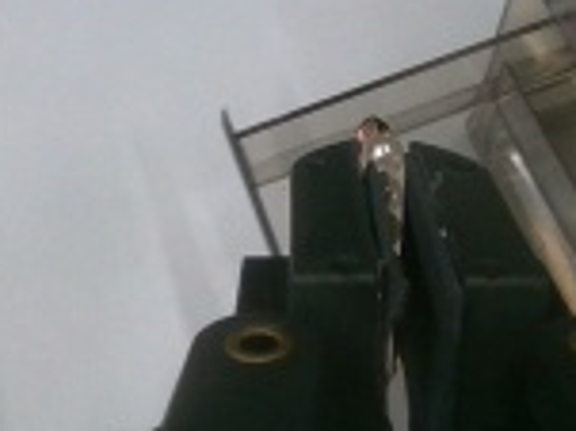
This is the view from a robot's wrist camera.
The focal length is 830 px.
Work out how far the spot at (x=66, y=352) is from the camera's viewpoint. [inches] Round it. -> The camera is separated from the spot at (x=66, y=352) by 9 in.
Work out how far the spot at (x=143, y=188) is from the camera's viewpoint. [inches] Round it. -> The camera is separated from the spot at (x=143, y=188) by 9 in.
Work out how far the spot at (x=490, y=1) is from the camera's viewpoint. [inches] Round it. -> The camera is separated from the spot at (x=490, y=1) by 10 in.
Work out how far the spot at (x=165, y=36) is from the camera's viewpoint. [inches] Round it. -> The camera is separated from the spot at (x=165, y=36) by 10 in.
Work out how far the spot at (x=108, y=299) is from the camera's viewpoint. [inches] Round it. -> The camera is separated from the spot at (x=108, y=299) by 9 in.
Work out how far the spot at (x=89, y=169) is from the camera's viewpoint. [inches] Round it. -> The camera is separated from the spot at (x=89, y=169) by 10 in.
